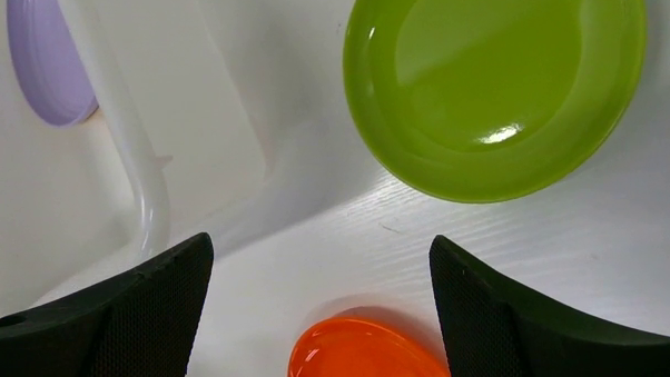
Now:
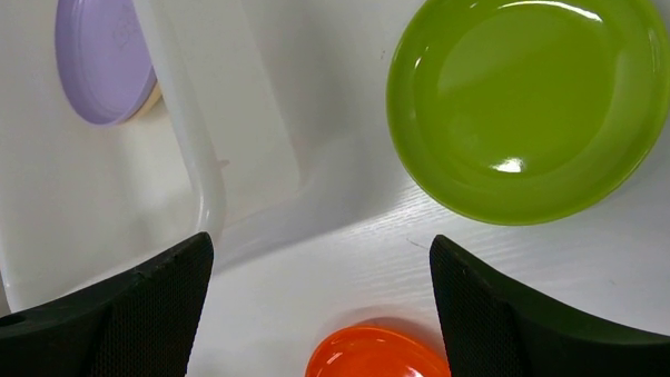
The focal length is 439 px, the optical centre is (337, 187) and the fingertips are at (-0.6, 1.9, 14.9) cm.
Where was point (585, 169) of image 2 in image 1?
[557, 136]
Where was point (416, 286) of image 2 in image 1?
[393, 272]
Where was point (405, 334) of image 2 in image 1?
[386, 324]
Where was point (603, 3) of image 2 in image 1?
out of view
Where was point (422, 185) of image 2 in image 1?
[388, 167]
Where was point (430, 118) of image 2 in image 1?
[390, 93]
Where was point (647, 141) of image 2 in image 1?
[621, 102]
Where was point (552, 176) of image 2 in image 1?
[523, 146]
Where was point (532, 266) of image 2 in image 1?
[510, 244]
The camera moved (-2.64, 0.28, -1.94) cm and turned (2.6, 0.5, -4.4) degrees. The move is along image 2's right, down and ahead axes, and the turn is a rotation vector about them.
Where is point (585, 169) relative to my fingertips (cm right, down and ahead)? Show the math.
Same point in image 1: (557, 136)
Lens distortion: small
Without the rotation = (557, 136) rotated by (-2.6, -0.5, 4.4) degrees = (554, 173)
Disparity in x = 554 − 585 = -31 px
Pixels from centre = 554 − 337 = 217 px
Depth = (focal length × move right − pixels from centre × move ahead) / disparity = (439 × (-2.64) − 217 × (-1.94)) / (-31) = (-1158.96 − (-420.98)) / (-31) = -737.98 / (-31) = 23.8 cm
Right of the camera ≈ 13.6 cm
Down from the camera ≈ -1.0 cm
From the fingertips = (right, down, depth) − fingertips = (13.6, -1.0, 23.8) − (-0.6, 1.9, 14.9) = (14.2, -2.9, 8.9) cm
Is that point where the fingertips would close? no
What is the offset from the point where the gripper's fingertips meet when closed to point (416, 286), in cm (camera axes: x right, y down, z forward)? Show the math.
Same point in image 1: (393, 272)
Lens distortion: small
Without the rotation = (393, 272) rotated by (-2.6, -0.5, 4.4) degrees = (382, 297)
Disparity in x = 382 − 416 = -34 px
Pixels from centre = 382 − 337 = 45 px
Depth = (focal length × move right − pixels from centre × move ahead) / disparity = (439 × (-2.64) − 45 × (-1.94)) / (-34) = (-1158.96 − (-87.3)) / (-34) = -1071.66 / (-34) = 31.5 cm
Right of the camera = (x − centre x) × depth / focal length = (416 − 337) × 31.5 / 439 = 5.7 cm
Down from the camera = (y − centre y) × depth / focal length = (286 − 187) × 31.5 / 439 = 7.1 cm
From the fingertips = (right, down, depth) − fingertips = (5.7, 7.1, 31.5) − (-0.6, 1.9, 14.9) = (6.3, 5.2, 16.6) cm
Is that point where the fingertips would close? no
